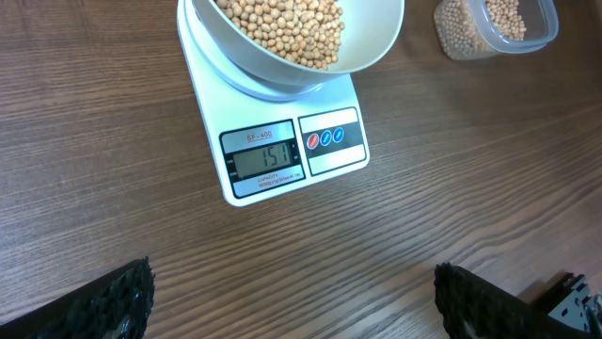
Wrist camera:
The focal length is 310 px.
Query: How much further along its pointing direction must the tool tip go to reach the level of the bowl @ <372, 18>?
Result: 0.218 m.
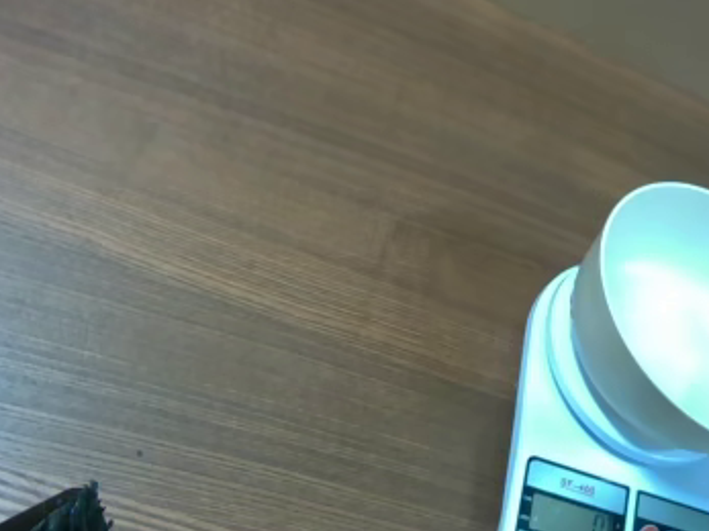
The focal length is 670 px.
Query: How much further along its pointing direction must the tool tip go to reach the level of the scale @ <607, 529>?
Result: 0.207 m.
